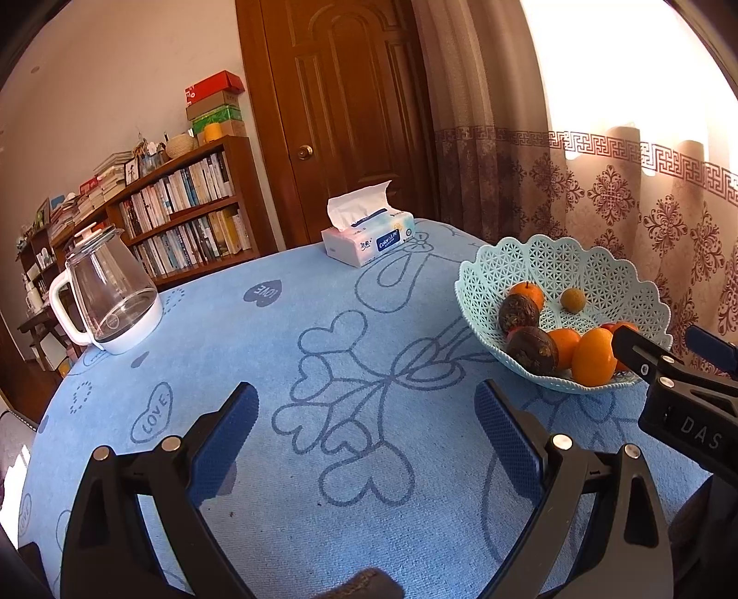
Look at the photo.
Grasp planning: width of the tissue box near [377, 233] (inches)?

2.5 inches.

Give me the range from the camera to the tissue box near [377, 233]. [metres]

0.417 metres.

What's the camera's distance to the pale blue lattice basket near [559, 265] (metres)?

0.274 metres.

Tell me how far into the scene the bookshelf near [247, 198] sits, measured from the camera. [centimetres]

107.3 centimetres.

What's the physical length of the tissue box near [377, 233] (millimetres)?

153 millimetres.

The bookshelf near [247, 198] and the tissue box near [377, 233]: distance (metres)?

0.905 metres.

